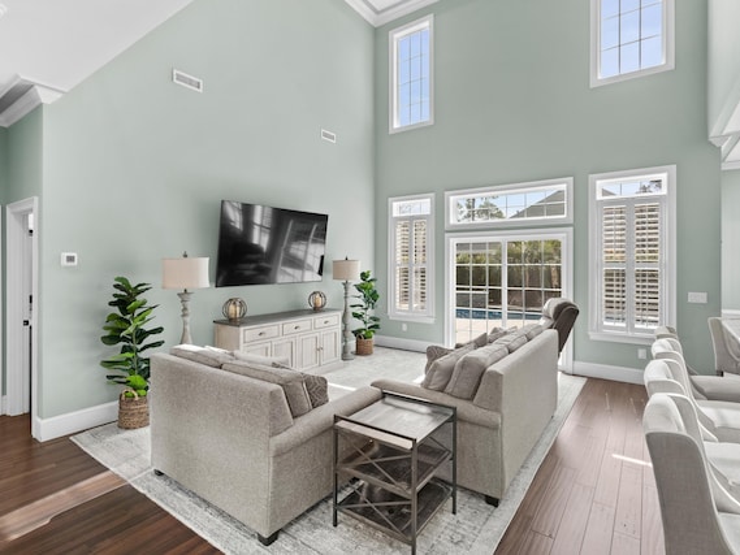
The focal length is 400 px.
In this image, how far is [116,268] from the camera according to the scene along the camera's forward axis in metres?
3.80

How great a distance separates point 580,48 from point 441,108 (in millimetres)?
2053

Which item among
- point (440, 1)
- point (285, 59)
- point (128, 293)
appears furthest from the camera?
point (440, 1)

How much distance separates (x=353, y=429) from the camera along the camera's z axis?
215cm

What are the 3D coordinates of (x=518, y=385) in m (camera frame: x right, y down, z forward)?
(0.98, 0.72, 2.70)

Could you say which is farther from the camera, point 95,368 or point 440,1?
point 440,1

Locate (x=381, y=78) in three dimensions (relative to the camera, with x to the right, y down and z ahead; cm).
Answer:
(21, -362, 732)

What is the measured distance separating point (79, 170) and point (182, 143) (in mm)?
1086

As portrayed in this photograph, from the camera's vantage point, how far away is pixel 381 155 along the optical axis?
24.0 feet

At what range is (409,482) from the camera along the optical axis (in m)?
2.14

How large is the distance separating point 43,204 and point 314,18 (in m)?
4.62

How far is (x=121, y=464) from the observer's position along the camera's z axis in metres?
2.97

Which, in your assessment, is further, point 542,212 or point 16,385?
point 542,212

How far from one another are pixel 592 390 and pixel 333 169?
4.73 meters

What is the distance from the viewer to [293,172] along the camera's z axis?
568 centimetres

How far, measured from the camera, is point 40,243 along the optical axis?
11.0ft

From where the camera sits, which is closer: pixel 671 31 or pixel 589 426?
pixel 589 426

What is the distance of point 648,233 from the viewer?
5.09 meters

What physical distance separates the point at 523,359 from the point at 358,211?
15.4 ft

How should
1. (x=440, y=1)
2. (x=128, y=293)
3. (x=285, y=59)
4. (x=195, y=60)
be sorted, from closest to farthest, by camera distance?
(x=128, y=293) < (x=195, y=60) < (x=285, y=59) < (x=440, y=1)

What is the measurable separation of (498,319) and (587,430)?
264 cm

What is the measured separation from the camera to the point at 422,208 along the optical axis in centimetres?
697

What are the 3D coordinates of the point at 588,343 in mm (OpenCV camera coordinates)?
(2936, 892, 5464)
